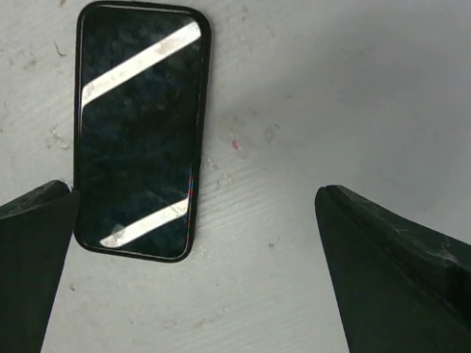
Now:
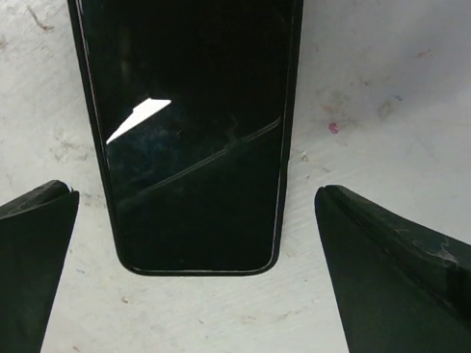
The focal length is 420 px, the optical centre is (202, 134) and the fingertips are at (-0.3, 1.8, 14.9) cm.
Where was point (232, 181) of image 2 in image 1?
[160, 171]
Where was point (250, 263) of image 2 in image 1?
[171, 250]
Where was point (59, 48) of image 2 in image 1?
[67, 69]
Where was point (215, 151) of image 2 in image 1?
[151, 145]
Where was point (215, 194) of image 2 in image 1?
[148, 181]
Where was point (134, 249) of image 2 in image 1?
[86, 224]
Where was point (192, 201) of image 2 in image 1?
[132, 184]
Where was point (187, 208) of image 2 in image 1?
[128, 190]
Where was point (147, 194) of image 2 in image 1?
[103, 175]
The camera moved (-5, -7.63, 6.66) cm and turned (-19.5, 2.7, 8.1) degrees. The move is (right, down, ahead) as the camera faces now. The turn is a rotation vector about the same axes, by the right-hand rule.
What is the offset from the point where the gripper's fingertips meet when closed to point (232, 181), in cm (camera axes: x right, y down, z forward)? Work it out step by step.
Match in image 1: (160, 171)
Lens distortion: small
Corrected for the turn = (160, 171) rotated by (19.5, -2.7, -8.1) degrees = (134, 33)
Parallax in y = 33 - 181 = -148 px
Pixels from centre = 33 - 134 = -101 px
Depth = (focal length · move down - pixels from centre · move ahead) / parallax = (420 · (-7.63) - (-101) · 6.66) / (-148) = (-3204.6 - (-672.66)) / (-148) = -2531.94 / (-148) = 17.1 cm
Right of the camera = (x - centre x) · depth / focal length = (232 - 202) · 17.1 / 420 = 1.2 cm
Down from the camera = (y - centre y) · depth / focal length = (181 - 134) · 17.1 / 420 = 1.9 cm
Offset = (right, down, depth) - fingertips = (1.2, 1.9, 17.1) - (-0.3, 1.8, 14.9) = (1.5, 0.1, 2.2) cm
Between the fingers? maybe
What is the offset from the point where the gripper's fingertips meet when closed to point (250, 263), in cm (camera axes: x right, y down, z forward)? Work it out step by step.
Match in image 1: (171, 250)
Lens distortion: small
Corrected for the turn = (171, 250) rotated by (19.5, -2.7, -8.1) degrees = (159, 109)
Parallax in y = 109 - 263 = -154 px
Pixels from centre = 109 - 134 = -25 px
Depth = (focal length · move down - pixels from centre · move ahead) / parallax = (420 · (-7.63) - (-25) · 6.66) / (-154) = (-3204.6 - (-166.5)) / (-154) = -3038.1 / (-154) = 19.7 cm
Right of the camera = (x - centre x) · depth / focal length = (250 - 202) · 19.7 / 420 = 2.3 cm
Down from the camera = (y - centre y) · depth / focal length = (263 - 134) · 19.7 / 420 = 6.1 cm
Offset = (right, down, depth) - fingertips = (2.3, 6.1, 19.7) - (-0.3, 1.8, 14.9) = (2.6, 4.3, 4.8) cm
Between the fingers? no
